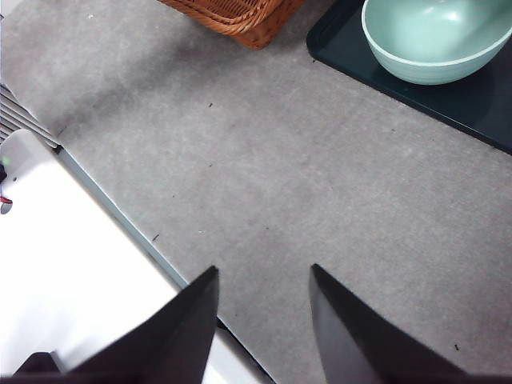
How long is a straight line from the fingertips to the black tray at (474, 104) in centimeters?
=> 27.8 cm.
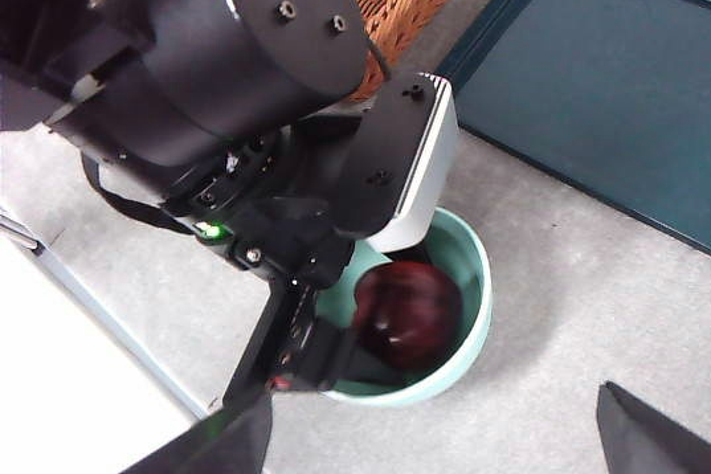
How long is a straight line from the fingertips to the glossy dark maroon plum in centimeters?
=> 18.2 cm.
